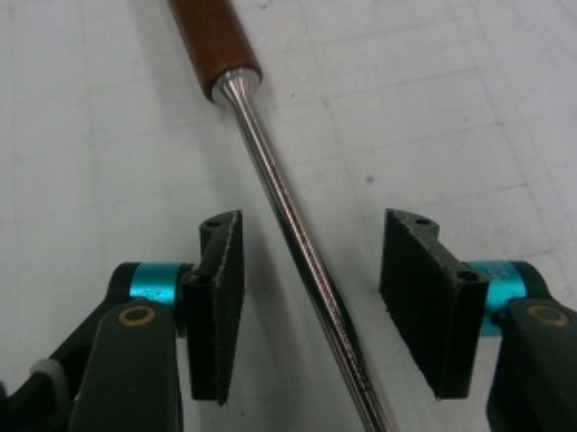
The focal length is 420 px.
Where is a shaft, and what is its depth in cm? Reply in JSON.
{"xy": [234, 90], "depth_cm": 10.9}
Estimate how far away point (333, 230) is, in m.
0.113
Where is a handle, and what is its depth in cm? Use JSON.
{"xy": [216, 43], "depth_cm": 10.9}
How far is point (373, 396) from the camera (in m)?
0.097
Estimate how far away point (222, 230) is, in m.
0.082
